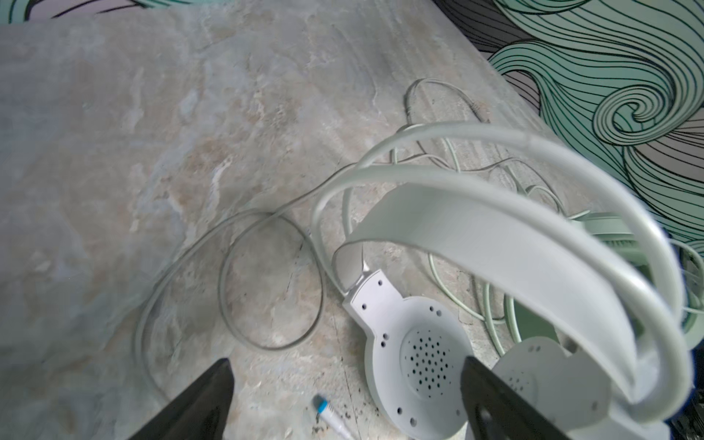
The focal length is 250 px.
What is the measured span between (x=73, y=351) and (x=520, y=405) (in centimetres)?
24.3

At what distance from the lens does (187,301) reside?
189 millimetres

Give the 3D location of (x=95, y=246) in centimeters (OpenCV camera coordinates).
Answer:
(-18.6, 1.4, 18.2)

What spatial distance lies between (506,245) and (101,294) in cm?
24.7

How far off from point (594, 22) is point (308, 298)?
68.9cm

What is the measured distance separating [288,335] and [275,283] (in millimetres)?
42

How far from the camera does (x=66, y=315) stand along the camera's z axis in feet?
0.536

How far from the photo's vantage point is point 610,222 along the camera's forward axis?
0.268m

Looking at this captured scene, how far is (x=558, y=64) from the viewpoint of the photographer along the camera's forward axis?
0.518 meters

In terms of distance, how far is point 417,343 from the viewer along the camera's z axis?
20.5cm

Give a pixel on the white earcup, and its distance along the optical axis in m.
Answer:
(422, 354), 0.202 m

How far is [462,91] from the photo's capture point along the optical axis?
44.9 centimetres

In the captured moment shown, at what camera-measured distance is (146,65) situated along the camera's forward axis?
0.824 feet

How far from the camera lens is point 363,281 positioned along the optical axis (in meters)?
0.204

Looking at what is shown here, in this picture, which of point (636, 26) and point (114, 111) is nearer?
point (114, 111)

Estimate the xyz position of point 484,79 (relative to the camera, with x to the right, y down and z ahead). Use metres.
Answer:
(0.277, -0.277, 0.497)

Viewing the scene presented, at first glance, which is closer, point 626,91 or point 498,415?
point 498,415

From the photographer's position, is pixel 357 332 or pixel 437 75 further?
pixel 437 75
